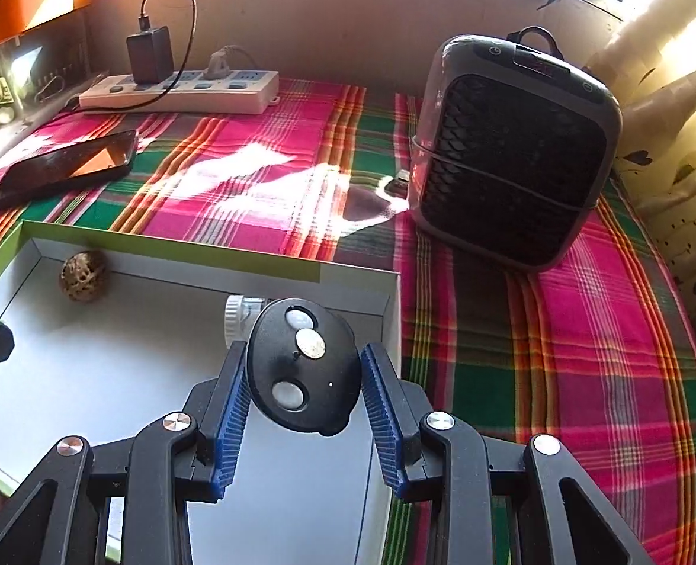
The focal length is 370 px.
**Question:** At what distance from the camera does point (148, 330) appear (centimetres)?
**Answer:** 17.0

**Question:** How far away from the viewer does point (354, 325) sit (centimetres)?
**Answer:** 18.7

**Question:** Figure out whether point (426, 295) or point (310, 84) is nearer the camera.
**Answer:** point (426, 295)

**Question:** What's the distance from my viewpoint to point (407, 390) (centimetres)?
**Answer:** 9.4

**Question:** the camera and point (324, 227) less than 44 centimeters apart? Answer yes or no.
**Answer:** yes

